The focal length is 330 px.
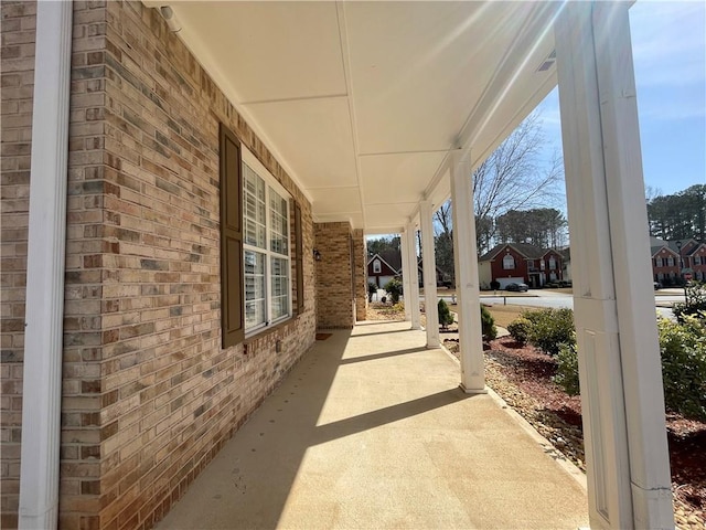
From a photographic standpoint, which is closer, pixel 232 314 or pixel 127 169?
pixel 127 169

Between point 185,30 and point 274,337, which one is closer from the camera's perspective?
point 185,30

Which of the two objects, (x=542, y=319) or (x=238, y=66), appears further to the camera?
(x=542, y=319)

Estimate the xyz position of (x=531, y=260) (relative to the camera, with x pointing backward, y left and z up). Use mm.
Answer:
(-35406, -19097, 532)

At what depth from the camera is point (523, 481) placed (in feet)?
6.92

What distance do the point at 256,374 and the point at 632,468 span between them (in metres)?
2.97

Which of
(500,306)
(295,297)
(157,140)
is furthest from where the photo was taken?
(500,306)

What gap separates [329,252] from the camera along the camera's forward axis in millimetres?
9148

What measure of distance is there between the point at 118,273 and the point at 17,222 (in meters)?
0.49

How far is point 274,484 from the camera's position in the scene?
2.14 metres

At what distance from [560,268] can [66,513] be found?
36803 millimetres

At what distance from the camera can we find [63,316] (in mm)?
1491

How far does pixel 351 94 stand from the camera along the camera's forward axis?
2.88 metres

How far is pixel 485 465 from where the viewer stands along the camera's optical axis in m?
2.31

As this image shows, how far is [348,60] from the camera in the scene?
2428mm

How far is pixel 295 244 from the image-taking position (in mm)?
5594

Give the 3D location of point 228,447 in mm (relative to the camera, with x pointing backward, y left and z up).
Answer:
(-2611, 981, -1443)

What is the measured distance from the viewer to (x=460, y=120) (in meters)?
3.47

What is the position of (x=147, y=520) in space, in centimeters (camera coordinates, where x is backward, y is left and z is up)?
(-175, 109, -135)

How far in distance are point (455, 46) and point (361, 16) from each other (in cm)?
74

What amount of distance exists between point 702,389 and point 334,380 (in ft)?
11.5

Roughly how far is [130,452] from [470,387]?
3300 mm

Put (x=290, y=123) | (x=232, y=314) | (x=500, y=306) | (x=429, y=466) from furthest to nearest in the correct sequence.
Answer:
(x=500, y=306), (x=290, y=123), (x=232, y=314), (x=429, y=466)
